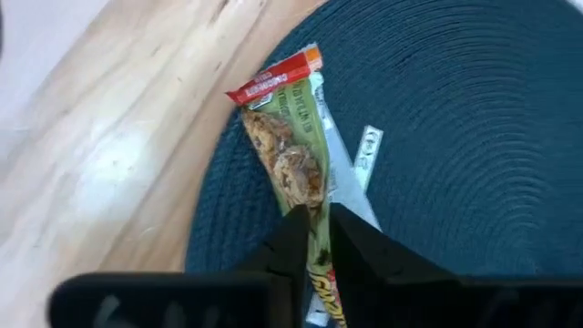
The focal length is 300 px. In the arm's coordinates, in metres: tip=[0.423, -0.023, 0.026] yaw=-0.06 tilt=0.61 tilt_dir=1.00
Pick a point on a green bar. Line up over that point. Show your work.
Green bar: pixel (290, 157)
Where the gripper would land: (296, 218)
Offset right in the picture: about -0.010 m
Offset up in the picture: about 0.023 m
Picture right, in the arm's axes = (cos(yaw), sin(yaw)) = (cos(-0.06), sin(-0.06)) = (0.998, -0.060)
Picture up, in the arm's axes = (-sin(yaw), cos(yaw)) = (0.060, 0.998)
Move = offset right * picture right + offset up * picture up = -0.010 * (0.998, -0.060) + 0.023 * (0.060, 0.998) = (-0.009, 0.024) m
New position = tip + move = (0.423, -0.023) + (-0.009, 0.024) = (0.414, 0.001) m
Length of the move = sqrt((-0.009)^2 + 0.024^2) = 0.026 m
Lined up before the move (within 0.02 m)? 0.026 >= 0.02, so no
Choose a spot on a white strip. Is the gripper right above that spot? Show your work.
White strip: pixel (367, 150)
Where the gripper would land: (296, 218)
Offset right in the picture: about 0.036 m
Offset up in the picture: about 0.033 m
Picture right, in the arm's axes = (cos(yaw), sin(yaw)) = (cos(-0.06), sin(-0.06)) = (0.998, -0.060)
Picture up, in the arm's axes = (-sin(yaw), cos(yaw)) = (0.060, 0.998)
Move = offset right * picture right + offset up * picture up = 0.036 * (0.998, -0.060) + 0.033 * (0.060, 0.998) = (0.038, 0.031) m
New position = tip + move = (0.423, -0.023) + (0.038, 0.031) = (0.461, 0.008) m
Length of the move = sqrt(0.038^2 + 0.031^2) = 0.049 m
Lined up (within 0.02 m)? 0.049 >= 0.02, so no
